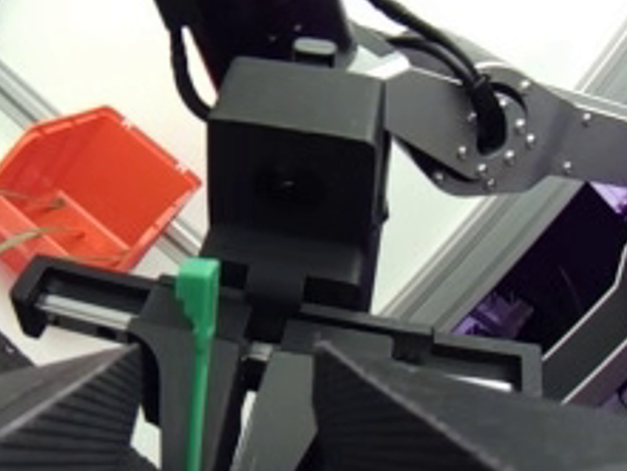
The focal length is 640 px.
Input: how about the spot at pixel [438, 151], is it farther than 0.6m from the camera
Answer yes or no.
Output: No.
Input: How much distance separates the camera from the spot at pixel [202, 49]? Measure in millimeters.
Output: 209
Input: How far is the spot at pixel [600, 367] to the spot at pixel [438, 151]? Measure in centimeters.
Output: 20.7
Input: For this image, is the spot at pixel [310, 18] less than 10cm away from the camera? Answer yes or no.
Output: No.
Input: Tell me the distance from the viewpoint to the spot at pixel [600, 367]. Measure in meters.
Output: 0.358
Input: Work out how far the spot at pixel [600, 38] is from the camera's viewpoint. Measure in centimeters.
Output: 73.2
